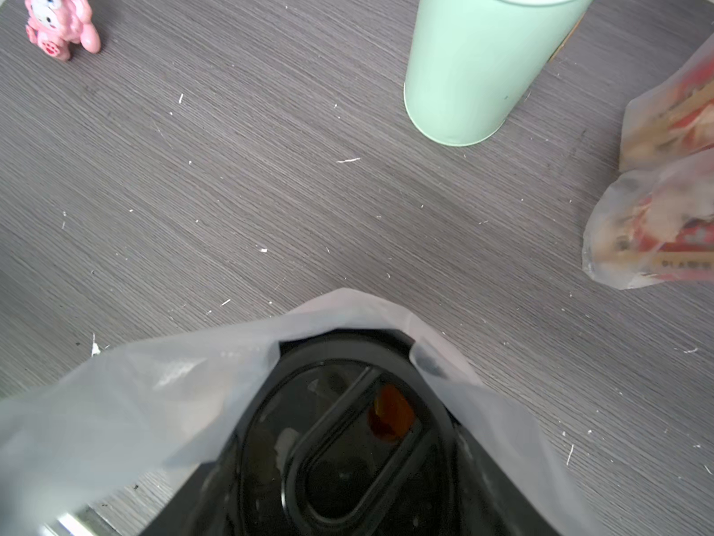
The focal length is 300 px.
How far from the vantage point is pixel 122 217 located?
289mm

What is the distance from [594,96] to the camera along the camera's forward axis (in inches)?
11.73

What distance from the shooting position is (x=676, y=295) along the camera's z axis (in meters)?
0.270

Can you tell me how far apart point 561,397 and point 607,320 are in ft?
0.247

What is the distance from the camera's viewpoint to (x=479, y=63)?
0.661ft

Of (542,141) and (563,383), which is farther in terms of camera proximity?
(542,141)

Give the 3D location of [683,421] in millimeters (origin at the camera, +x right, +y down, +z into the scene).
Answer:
(271, 119, 255)

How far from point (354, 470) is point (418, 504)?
20 mm

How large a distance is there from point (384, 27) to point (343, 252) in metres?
0.223

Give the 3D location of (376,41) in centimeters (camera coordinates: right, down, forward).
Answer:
(1.9, -21.6, 30.9)

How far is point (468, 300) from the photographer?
0.890ft

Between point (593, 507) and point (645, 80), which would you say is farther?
point (645, 80)

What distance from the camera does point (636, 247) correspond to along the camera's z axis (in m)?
0.222

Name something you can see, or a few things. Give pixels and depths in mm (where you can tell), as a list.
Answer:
- carrier bag (146, 394)
- milk tea cup (345, 441): 90 mm

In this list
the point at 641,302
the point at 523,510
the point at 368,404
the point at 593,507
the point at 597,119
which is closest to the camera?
the point at 523,510

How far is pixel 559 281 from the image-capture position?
0.895 ft

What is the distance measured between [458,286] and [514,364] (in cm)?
7.8

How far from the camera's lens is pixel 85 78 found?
311 mm
